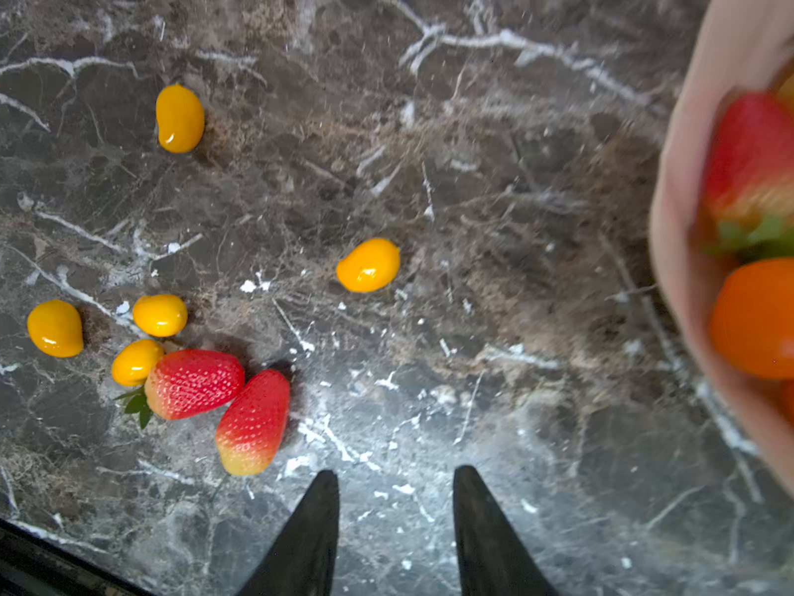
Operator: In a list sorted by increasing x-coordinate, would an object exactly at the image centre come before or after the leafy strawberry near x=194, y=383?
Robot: after
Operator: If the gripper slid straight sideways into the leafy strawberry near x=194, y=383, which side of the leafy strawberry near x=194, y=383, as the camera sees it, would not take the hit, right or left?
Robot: left
